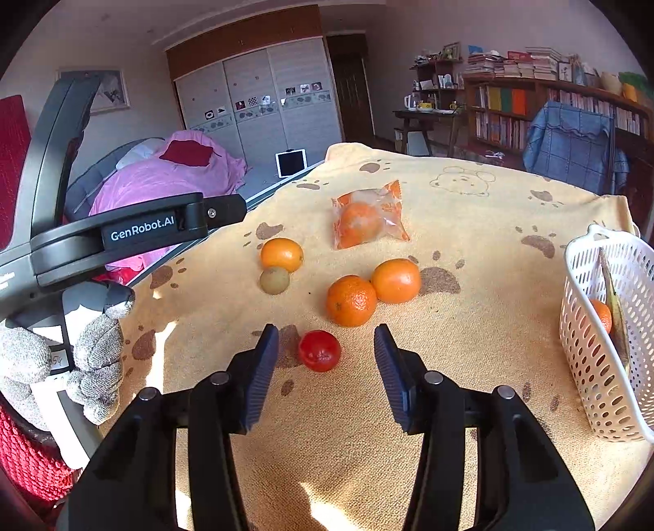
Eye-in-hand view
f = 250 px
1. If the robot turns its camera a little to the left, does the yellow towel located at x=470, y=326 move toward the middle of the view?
no
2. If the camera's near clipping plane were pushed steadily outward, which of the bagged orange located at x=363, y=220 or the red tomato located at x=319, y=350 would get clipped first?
the red tomato
